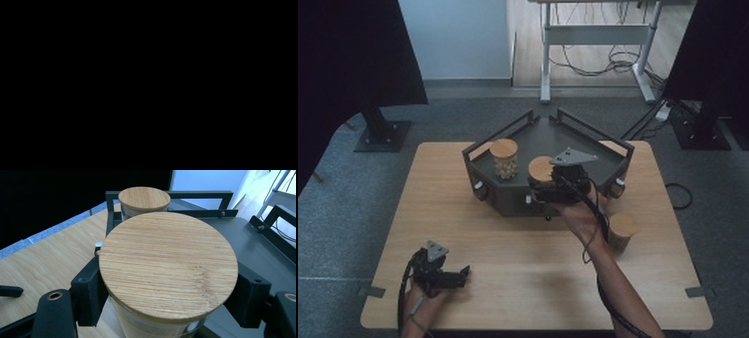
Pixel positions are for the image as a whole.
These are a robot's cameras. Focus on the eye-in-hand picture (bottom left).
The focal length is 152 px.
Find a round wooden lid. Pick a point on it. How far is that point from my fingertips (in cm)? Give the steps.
Where the fingertips would meet: at (159, 265), depth ~ 11.2 cm
Round wooden lid: at (168, 265), depth ~ 6.0 cm
Forward = object depth - fingertip depth = 6.0 - 11.2 = -5.2 cm
Right of the fingertips ~ -0.1 cm
Down from the fingertips ~ -0.4 cm
Distance = sqrt(forward**2 + right**2 + down**2) = sqrt((-5.2)**2 + (-0.1)**2 + (-0.4)**2) = 5.2 cm
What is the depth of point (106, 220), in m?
0.525
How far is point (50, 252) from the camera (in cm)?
40.9
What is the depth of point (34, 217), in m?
1.016
